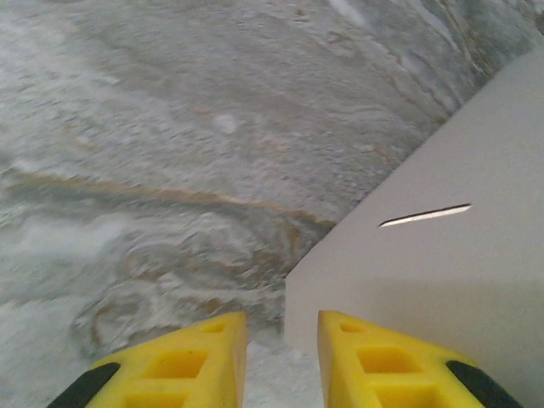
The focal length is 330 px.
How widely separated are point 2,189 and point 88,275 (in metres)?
0.044

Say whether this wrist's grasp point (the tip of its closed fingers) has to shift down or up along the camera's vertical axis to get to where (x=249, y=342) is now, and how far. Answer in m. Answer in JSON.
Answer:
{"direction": "down", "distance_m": 0.027}

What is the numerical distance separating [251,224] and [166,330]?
0.058 m

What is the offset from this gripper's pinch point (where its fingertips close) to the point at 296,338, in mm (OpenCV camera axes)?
(7, 23, 50)

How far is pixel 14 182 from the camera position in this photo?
12.3 cm

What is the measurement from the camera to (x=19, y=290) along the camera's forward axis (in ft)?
0.389

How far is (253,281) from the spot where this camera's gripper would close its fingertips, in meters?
0.062

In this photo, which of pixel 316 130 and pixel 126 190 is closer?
pixel 126 190

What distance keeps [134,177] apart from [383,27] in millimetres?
182

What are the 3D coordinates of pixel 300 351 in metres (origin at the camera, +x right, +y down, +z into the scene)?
(0.011, 0.067, 0.151)

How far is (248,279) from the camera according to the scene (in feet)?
0.502

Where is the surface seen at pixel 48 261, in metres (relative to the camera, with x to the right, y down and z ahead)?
(-0.085, 0.021, 0.123)

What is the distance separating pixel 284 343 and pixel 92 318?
82 millimetres

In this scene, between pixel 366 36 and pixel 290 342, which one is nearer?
pixel 290 342

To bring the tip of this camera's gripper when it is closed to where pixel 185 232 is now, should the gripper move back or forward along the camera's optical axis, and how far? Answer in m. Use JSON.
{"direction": "forward", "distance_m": 0.052}

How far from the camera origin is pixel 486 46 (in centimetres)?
25.9

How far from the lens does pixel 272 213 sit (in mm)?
163

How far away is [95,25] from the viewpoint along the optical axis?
0.144m

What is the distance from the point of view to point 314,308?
0.135 metres

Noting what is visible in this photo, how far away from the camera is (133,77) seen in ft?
0.482

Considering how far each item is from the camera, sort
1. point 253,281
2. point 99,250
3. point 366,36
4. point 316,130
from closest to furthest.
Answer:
point 99,250 → point 253,281 → point 316,130 → point 366,36

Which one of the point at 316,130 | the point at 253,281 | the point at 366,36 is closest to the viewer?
the point at 253,281

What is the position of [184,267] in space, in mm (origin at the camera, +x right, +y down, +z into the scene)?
(-39, 27, 143)

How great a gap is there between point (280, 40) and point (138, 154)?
10.0 centimetres

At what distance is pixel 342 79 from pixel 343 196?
0.070 meters

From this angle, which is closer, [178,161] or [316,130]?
[178,161]

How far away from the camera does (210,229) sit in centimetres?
15.0
